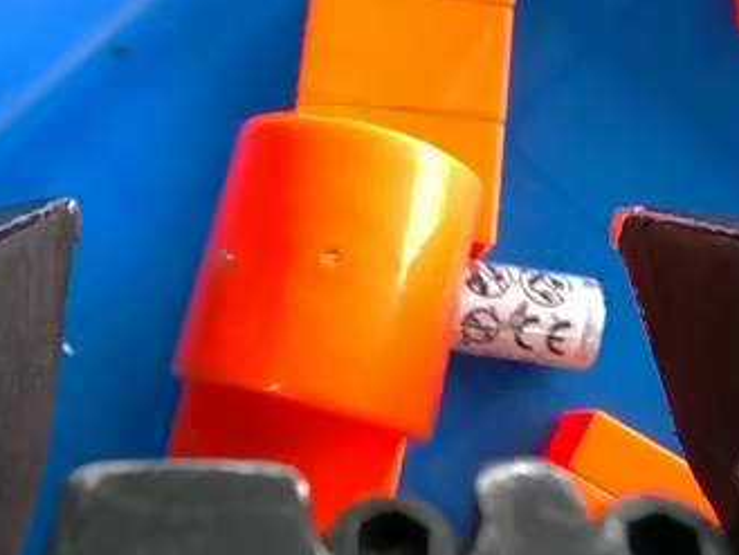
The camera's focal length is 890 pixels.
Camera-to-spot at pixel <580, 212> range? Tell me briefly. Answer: 146 mm, roughly.
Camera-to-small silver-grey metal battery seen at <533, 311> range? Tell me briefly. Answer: 128 mm, roughly.
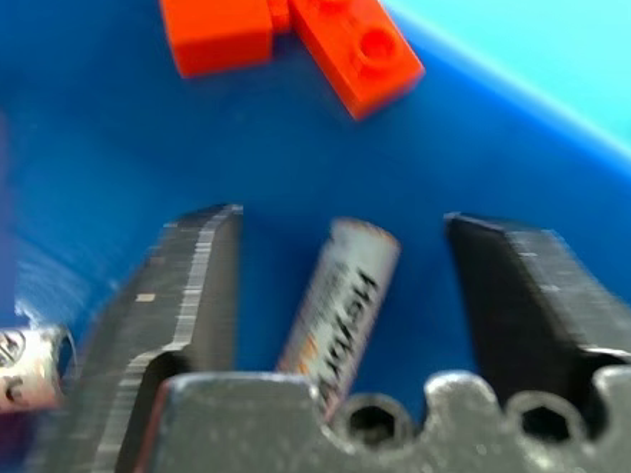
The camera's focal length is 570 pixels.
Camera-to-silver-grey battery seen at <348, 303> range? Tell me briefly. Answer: 105 mm, roughly.
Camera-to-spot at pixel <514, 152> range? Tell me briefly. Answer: 115 mm, roughly.
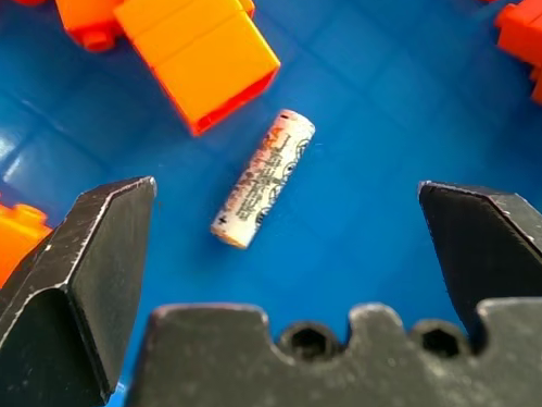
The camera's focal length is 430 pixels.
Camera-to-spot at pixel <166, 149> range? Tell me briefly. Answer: 144 mm, roughly.
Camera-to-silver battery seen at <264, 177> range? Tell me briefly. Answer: 140 mm, roughly.
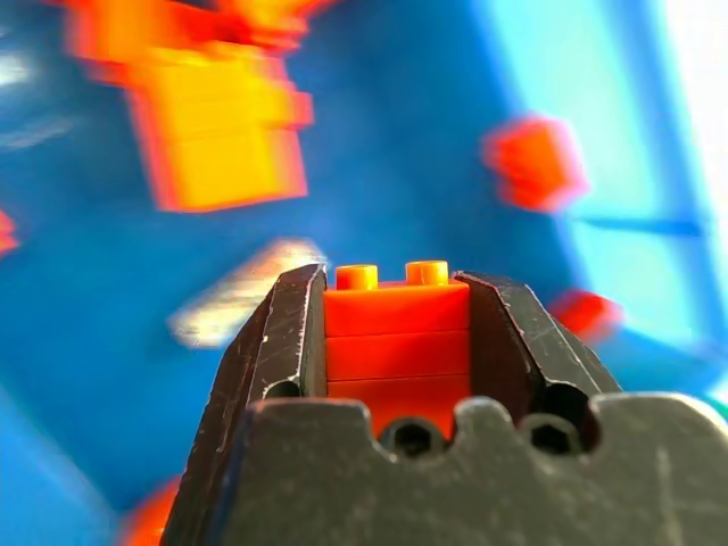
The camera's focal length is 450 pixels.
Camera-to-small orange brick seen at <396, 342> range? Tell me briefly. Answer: 95 mm, roughly.
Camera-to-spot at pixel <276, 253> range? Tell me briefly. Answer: 150 mm, roughly.
